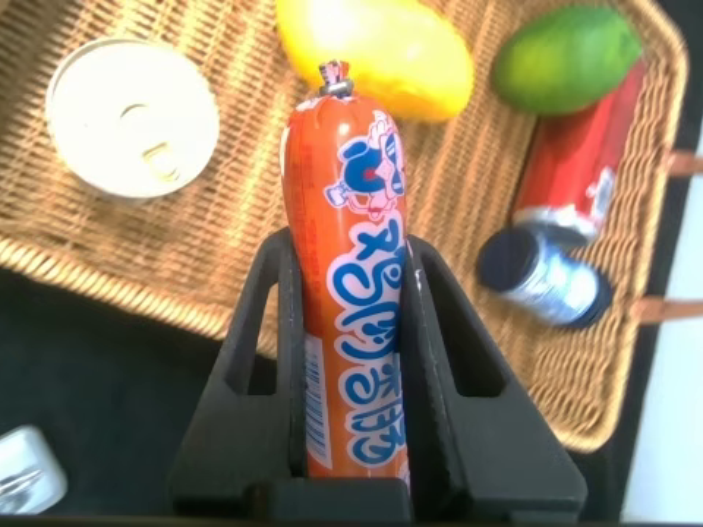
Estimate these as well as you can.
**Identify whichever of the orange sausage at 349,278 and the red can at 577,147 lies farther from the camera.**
the red can

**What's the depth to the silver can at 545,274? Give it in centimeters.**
roughly 30.8 cm

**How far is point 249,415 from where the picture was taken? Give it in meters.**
roughly 0.076 m

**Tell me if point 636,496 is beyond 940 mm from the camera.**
no

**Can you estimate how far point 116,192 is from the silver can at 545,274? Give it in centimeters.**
roughly 25.1 cm

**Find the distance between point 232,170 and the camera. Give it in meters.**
roughly 0.248 m

